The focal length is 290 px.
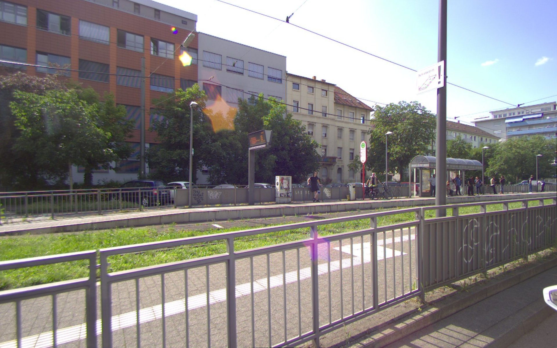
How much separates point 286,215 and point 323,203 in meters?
3.25

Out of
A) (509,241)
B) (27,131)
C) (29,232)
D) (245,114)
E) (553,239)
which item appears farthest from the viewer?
(245,114)

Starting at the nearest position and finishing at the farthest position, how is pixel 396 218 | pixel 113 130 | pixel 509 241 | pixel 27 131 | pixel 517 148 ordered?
pixel 509 241, pixel 396 218, pixel 27 131, pixel 113 130, pixel 517 148

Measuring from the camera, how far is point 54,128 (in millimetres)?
15764

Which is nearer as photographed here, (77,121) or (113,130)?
(77,121)

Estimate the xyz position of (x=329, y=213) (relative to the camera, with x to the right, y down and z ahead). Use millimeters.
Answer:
(2149, 1561, 12416)

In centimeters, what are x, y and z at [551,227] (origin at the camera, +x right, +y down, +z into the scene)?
(496, 91, 524)

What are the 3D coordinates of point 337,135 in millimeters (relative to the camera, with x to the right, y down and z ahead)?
(10674, -7321, 53491)

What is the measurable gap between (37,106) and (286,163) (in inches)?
785

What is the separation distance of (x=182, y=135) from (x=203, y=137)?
1740 millimetres

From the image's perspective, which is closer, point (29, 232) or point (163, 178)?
point (29, 232)

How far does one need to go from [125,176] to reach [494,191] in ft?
128

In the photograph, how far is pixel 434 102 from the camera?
3.47 m

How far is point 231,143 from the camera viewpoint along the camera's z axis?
82.2ft

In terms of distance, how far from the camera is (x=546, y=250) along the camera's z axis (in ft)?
16.3

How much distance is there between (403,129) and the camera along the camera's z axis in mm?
39493

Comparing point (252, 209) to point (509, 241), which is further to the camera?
point (252, 209)

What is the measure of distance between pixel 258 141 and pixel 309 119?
36534mm

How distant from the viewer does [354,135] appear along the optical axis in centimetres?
5537

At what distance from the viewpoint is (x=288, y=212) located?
506 inches

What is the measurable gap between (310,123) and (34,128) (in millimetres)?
39348

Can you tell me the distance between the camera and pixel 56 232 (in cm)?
801

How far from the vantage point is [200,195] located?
13264mm
